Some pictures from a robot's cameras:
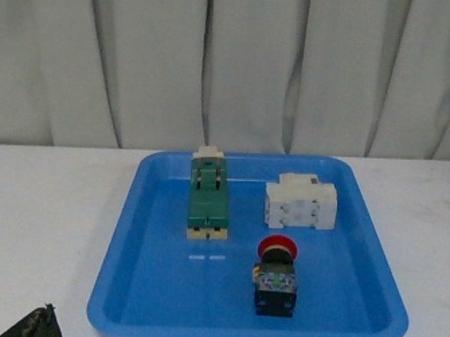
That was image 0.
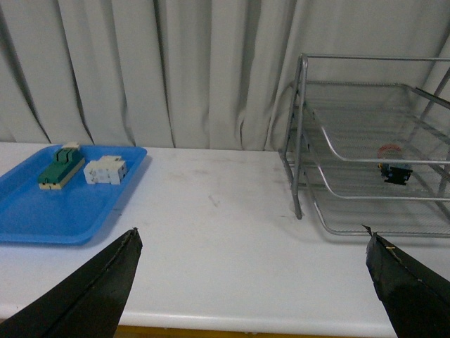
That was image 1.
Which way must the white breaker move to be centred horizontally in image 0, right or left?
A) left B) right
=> A
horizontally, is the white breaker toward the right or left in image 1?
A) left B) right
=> A
